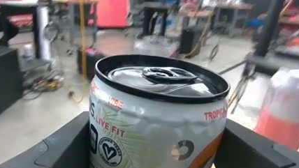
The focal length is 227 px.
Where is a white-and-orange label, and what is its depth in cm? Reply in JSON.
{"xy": [150, 143], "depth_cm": 7.3}
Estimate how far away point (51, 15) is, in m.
3.338
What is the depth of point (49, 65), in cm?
352.1
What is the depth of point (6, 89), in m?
2.286
